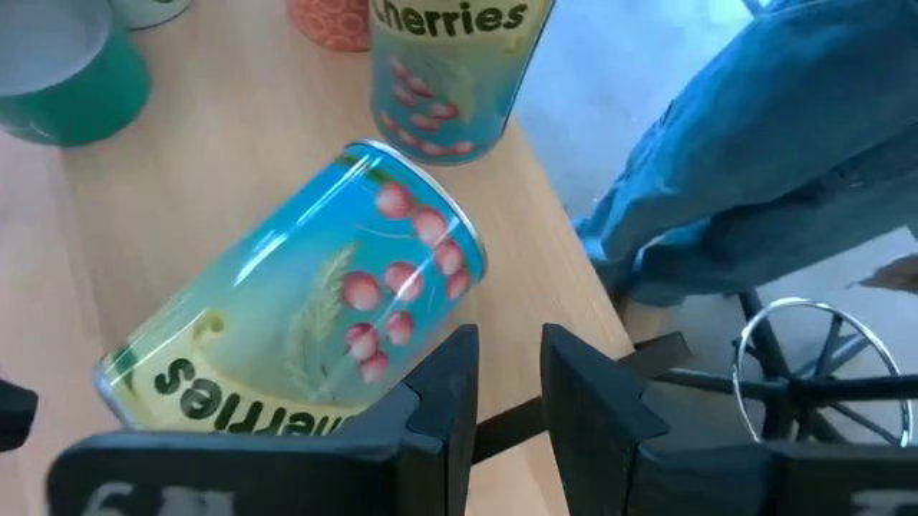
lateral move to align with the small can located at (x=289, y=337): left by 54 millimeters
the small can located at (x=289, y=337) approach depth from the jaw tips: 7 millimeters
